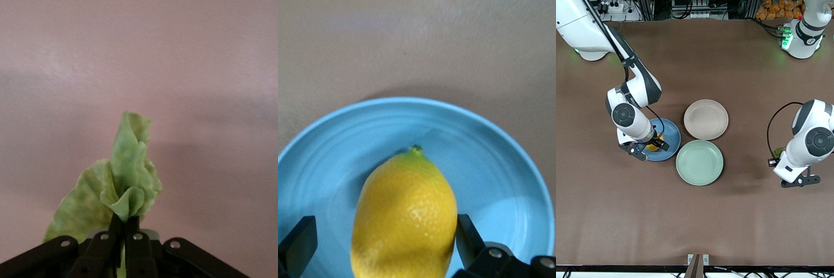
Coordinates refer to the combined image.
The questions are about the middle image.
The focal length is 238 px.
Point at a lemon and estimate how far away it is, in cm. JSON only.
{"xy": [404, 217], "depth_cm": 12.0}
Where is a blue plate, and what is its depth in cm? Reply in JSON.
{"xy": [500, 168], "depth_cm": 15.7}
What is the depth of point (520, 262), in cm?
10.5
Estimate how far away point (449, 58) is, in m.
0.158
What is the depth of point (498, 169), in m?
0.158
